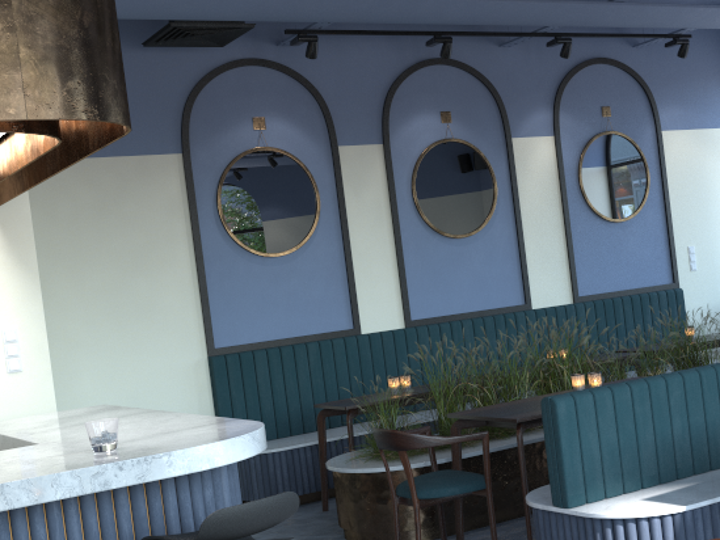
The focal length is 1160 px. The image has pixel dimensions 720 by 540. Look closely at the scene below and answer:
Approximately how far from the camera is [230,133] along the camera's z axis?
9.04 metres

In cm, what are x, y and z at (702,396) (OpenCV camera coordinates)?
(165, 61, 547)

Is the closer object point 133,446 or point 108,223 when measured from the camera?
point 133,446

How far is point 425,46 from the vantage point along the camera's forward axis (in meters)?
9.91

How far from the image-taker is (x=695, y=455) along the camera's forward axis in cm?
541

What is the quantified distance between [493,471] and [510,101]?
14.1 feet

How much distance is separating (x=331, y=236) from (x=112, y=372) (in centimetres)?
204

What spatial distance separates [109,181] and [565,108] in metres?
4.26

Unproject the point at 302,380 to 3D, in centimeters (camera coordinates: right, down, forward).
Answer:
(-44, 86, 908)

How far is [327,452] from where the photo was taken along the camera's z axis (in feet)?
28.2

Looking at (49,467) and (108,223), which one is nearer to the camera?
(49,467)

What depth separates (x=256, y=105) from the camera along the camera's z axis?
9.15 m

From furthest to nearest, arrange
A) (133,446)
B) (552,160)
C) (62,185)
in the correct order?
1. (552,160)
2. (62,185)
3. (133,446)

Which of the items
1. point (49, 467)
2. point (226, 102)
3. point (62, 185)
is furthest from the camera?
point (226, 102)

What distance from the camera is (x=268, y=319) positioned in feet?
29.8

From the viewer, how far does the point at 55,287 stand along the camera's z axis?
8.35m

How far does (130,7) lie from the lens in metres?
7.29

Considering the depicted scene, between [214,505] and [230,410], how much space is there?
15.7ft

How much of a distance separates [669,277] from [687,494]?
627cm

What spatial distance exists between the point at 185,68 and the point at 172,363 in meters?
2.21

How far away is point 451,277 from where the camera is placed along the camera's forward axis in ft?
32.4

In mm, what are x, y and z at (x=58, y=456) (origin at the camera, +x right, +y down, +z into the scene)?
(-996, 621, 3931)

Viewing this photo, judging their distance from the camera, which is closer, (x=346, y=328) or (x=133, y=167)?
(x=133, y=167)
